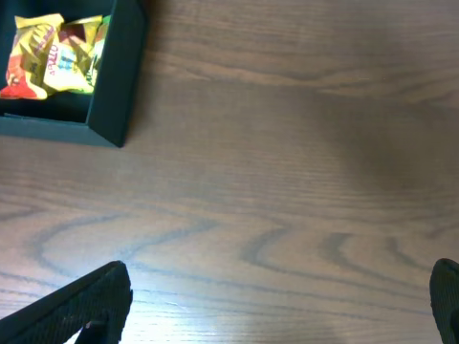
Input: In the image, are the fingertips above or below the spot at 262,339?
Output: above
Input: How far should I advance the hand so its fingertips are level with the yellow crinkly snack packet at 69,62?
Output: about 28.8 centimeters
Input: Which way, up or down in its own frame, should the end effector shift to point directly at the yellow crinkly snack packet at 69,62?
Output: up
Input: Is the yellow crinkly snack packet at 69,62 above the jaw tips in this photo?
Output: yes
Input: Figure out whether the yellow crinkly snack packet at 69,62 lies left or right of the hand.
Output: left
